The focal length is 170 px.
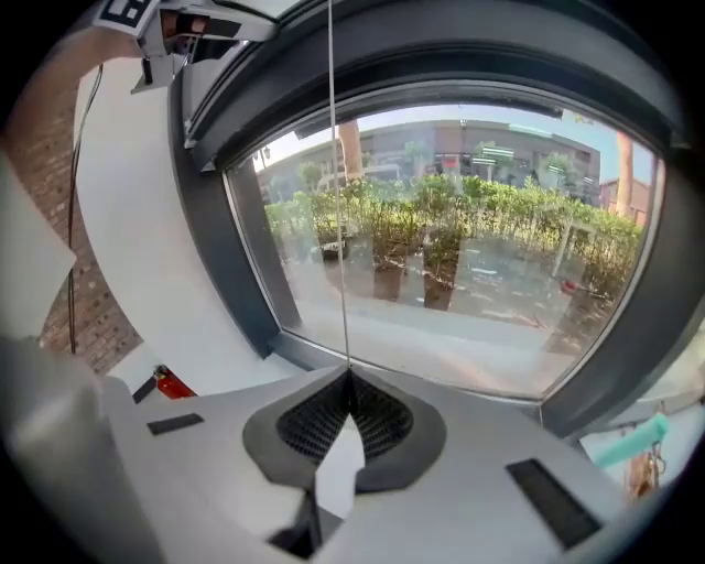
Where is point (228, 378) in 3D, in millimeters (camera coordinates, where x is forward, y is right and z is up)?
(455, -423, -327)

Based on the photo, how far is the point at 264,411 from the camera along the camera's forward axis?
0.054 meters

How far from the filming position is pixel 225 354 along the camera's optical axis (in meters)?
0.446

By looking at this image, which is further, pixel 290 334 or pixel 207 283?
pixel 290 334

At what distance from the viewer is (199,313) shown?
37.2cm

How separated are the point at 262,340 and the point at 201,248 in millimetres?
360

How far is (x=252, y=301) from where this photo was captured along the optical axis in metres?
0.486

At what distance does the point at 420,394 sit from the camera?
0.222 ft

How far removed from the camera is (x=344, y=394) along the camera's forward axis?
0.098 m

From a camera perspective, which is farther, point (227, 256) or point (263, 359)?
point (263, 359)

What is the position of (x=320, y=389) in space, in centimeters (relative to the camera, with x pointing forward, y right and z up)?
(7.8, -1.6, -5.5)

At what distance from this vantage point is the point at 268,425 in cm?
4.6

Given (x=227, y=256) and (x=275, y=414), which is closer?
(x=275, y=414)

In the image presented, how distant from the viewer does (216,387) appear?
0.415 metres

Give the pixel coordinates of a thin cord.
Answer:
[338,221]

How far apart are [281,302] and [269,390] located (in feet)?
1.720

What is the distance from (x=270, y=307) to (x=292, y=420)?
21.44 inches

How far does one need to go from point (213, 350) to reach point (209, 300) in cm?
16.4
